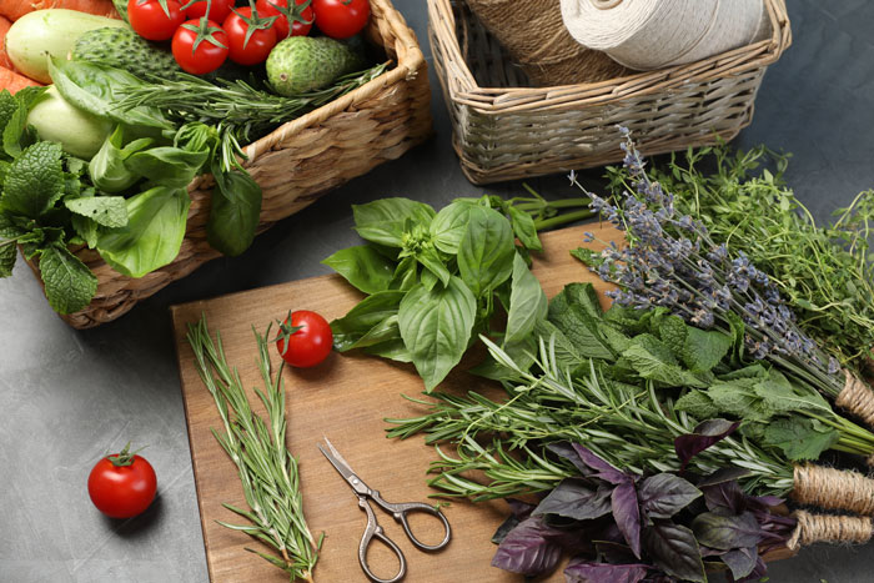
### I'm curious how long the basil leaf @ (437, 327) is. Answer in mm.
About 68 millimeters

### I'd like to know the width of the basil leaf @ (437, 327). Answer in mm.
About 43 millimeters

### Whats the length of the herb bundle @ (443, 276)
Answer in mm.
About 171 millimeters

